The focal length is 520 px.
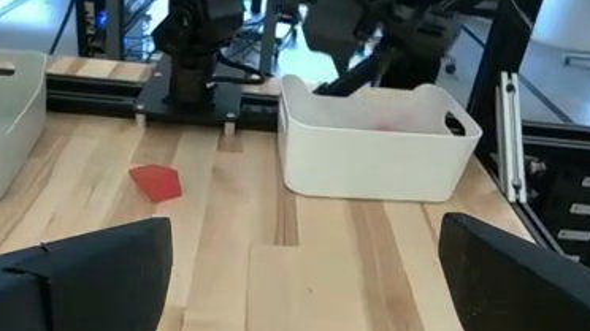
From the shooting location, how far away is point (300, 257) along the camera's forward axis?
1.477ft

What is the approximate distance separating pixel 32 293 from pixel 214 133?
570mm

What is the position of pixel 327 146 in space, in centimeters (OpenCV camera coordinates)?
(3.0, -1.9, 49.9)

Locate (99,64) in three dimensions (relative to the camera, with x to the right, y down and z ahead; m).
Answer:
(-0.295, -0.152, 0.747)

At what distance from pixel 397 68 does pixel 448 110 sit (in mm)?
84

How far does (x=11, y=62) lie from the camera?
56.3cm

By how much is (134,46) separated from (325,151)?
6.532 feet

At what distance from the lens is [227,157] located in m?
0.578

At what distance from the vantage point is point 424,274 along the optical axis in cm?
45.4

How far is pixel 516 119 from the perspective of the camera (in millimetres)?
610

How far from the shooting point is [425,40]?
470mm

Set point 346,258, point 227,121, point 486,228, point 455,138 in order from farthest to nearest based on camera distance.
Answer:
point 227,121 > point 455,138 > point 346,258 > point 486,228

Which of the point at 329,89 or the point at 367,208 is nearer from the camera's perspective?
the point at 367,208

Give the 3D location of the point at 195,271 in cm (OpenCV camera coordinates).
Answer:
(-8.1, 8.6, 41.5)

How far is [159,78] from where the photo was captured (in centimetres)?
67.1

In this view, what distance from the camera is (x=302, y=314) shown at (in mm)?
394

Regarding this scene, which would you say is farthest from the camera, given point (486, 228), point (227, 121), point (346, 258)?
point (227, 121)

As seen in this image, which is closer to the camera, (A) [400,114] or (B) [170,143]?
(B) [170,143]

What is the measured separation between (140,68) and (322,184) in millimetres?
380

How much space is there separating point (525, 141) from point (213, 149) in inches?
15.58

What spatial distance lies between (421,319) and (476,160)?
0.301 metres

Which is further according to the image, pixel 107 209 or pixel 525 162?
pixel 525 162

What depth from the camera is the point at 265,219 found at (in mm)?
491
